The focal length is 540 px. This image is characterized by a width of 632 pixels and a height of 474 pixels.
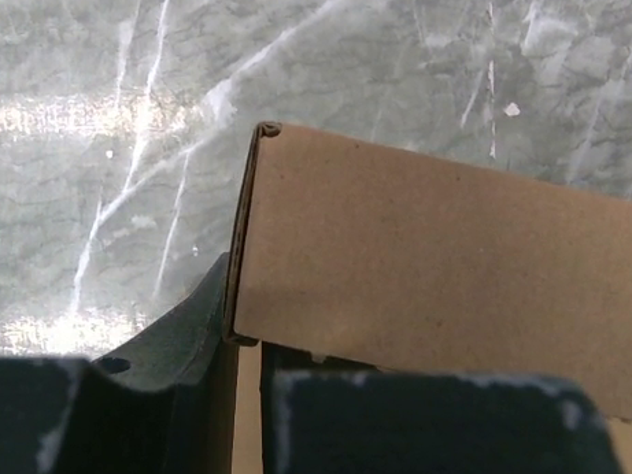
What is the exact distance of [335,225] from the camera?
88 millimetres

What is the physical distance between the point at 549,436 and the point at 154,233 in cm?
19.2

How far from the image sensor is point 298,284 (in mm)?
87

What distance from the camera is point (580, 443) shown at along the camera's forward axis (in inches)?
1.30

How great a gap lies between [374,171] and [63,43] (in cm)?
16.1

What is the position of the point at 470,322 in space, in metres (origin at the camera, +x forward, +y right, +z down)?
(0.088, 0.025, 0.014)

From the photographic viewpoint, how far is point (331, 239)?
0.288 ft

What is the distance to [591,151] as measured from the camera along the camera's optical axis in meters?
0.235

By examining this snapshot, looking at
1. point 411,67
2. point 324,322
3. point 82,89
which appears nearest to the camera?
point 324,322

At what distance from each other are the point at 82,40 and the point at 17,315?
0.110m

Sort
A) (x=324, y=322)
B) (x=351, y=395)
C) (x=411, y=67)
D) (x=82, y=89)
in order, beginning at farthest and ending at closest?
(x=411, y=67)
(x=82, y=89)
(x=324, y=322)
(x=351, y=395)

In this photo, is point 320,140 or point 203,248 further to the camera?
point 203,248

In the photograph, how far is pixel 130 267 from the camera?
0.684 ft

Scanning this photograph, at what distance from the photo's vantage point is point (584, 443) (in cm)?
3.3

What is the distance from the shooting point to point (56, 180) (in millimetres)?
200

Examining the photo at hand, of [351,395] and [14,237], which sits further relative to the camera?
[14,237]

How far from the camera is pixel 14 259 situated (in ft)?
0.658

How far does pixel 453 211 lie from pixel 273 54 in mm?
141

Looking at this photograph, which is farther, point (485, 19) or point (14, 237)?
point (485, 19)

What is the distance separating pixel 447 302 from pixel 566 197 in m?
0.027

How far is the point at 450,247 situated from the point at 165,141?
0.479ft

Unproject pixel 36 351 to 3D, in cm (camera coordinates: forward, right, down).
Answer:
(20.7, -11.1, 4.5)

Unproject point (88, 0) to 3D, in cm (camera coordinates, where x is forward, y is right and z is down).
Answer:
(19.3, -8.7, -9.0)
